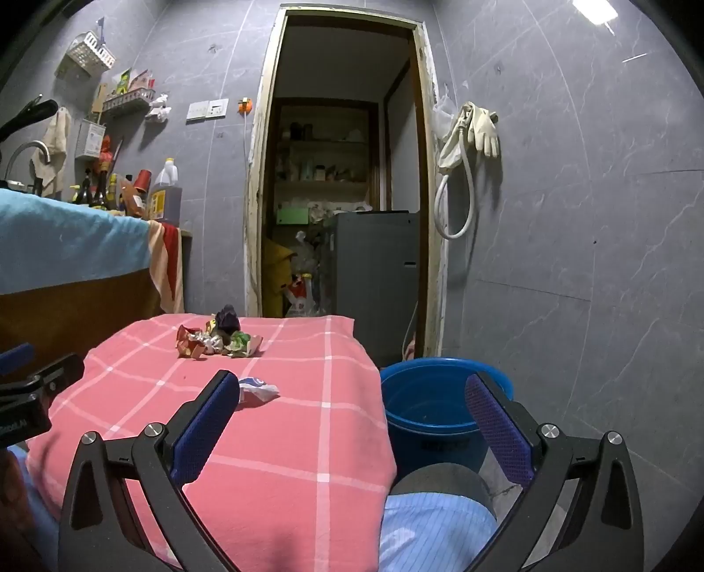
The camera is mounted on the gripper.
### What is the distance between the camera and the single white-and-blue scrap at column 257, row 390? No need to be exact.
10 inches

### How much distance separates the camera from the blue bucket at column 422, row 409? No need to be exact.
23 inches

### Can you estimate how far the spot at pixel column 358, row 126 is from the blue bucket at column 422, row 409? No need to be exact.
92 inches

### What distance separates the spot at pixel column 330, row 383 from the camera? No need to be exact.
13 inches

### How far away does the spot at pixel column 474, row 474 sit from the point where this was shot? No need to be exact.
8 inches

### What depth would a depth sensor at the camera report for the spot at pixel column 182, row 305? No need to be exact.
29 inches

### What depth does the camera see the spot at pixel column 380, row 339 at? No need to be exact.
56 inches

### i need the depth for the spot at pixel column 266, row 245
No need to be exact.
70 inches

